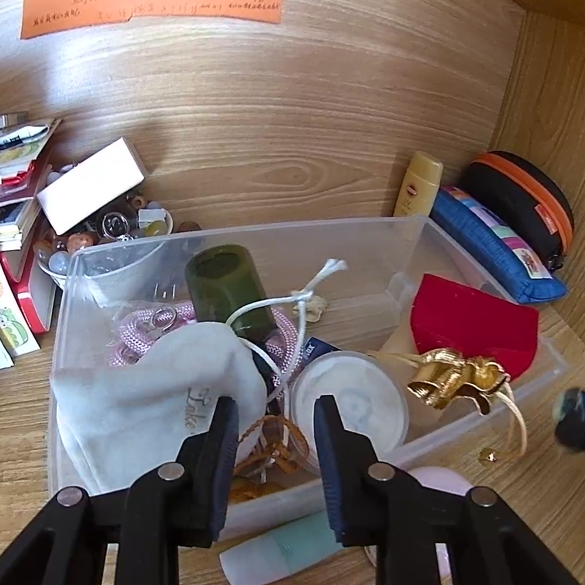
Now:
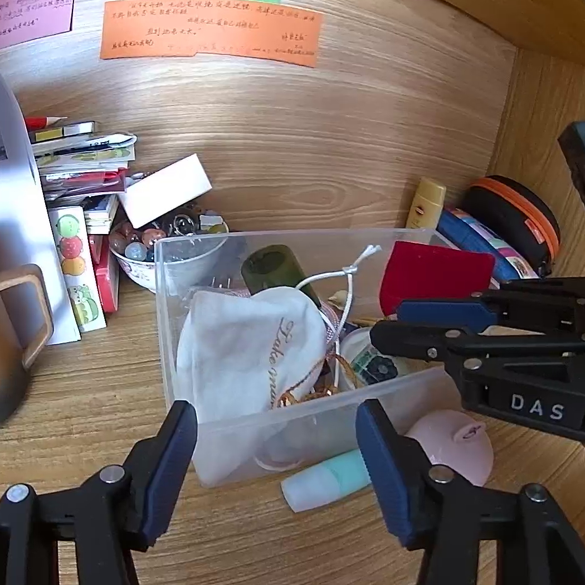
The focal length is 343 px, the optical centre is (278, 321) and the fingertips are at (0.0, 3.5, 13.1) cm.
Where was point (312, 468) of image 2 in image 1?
[257, 539]
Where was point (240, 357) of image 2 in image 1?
[144, 429]
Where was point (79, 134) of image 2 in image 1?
out of view
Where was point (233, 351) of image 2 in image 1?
[132, 425]
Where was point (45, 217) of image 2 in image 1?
out of view
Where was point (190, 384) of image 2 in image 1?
[85, 462]
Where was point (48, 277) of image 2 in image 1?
out of view
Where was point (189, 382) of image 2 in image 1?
[82, 460]
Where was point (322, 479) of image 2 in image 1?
[268, 556]
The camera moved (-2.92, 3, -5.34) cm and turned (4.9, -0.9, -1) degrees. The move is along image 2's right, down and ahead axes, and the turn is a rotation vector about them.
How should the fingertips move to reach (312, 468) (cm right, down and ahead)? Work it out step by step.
Same point in image 1: (257, 539)
Lens distortion: too large to triangulate
Depth by eye ≈ 18.0 cm
Right of the camera ≈ 1.9 cm
Down from the camera ≈ 8.3 cm
From the fingertips = (right, down, depth) − fingertips = (1.9, 8.3, 18.0) − (0.0, 3.5, 13.1) = (1.9, 4.8, 4.9) cm
If I closed now, would that point be between the fingertips? no
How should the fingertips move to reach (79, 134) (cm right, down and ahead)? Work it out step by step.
Same point in image 1: out of view, so can't triangulate
Depth by eye ≈ 20.5 cm
Right of the camera ≈ -15.5 cm
Down from the camera ≈ -14.5 cm
From the fingertips = (right, down, depth) − fingertips = (-15.5, -14.5, 20.5) − (0.0, 3.5, 13.1) = (-15.5, -18.0, 7.4) cm
If I closed now, would that point be between the fingertips? no
